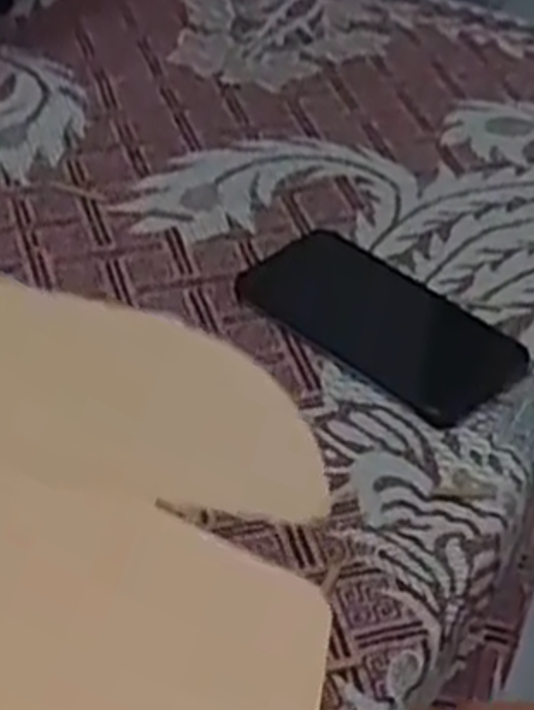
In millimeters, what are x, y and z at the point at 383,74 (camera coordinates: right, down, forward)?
(85, -200, 897)

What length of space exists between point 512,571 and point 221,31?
507 millimetres

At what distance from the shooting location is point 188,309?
0.708 metres

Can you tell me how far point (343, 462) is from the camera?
23.76 inches

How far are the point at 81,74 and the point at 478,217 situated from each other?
0.307 metres

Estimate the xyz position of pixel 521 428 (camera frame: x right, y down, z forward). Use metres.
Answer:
(0.132, 0.038, 0.621)

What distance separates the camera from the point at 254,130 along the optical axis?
0.833m

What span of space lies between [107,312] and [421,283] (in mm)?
431

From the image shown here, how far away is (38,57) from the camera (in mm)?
894

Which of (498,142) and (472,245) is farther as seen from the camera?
(498,142)

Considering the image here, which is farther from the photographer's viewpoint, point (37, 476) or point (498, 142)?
point (498, 142)

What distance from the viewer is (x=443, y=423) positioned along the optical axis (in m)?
0.625

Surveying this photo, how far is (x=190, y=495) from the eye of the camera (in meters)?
0.302

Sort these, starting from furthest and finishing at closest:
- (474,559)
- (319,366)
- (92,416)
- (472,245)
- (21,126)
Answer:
(21,126) > (472,245) > (319,366) > (474,559) > (92,416)

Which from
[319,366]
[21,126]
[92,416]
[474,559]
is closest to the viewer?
[92,416]

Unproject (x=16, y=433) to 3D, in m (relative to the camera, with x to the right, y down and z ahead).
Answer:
(-0.063, 0.020, 0.312)

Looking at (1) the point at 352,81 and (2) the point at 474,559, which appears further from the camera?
(1) the point at 352,81

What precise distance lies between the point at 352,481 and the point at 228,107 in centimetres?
35.7

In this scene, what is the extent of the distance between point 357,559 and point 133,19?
0.537m

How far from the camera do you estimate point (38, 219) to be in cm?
75.1

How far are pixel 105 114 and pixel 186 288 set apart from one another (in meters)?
0.183

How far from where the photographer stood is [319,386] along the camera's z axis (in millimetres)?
645

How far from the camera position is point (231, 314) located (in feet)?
2.275
